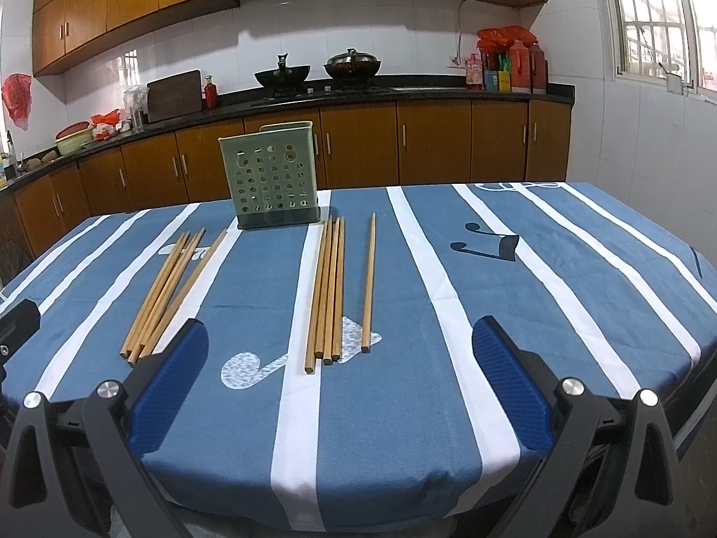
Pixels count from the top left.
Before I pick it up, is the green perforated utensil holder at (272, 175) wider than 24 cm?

Nope

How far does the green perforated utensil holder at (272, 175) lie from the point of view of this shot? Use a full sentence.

Along the camera's viewing axis, the green perforated utensil holder at (272, 175) is 17.6 in out.

